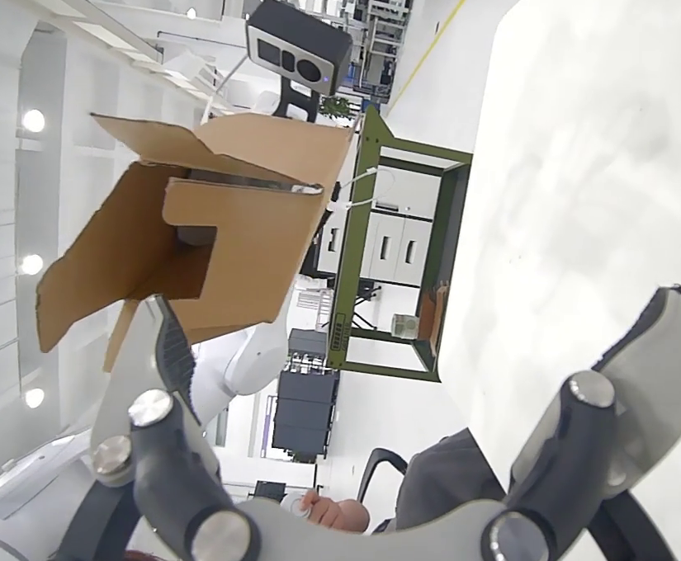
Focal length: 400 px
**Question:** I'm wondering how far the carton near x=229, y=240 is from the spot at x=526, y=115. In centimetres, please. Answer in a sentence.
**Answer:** The segment joining the spot at x=526, y=115 and the carton near x=229, y=240 has a length of 43.4 centimeters.

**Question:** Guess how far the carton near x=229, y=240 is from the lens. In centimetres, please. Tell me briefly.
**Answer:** The carton near x=229, y=240 sits 16.9 centimeters from the camera.

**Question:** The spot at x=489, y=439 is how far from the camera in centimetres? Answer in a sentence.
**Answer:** From where the picture was taken, the spot at x=489, y=439 is about 46.7 centimeters away.

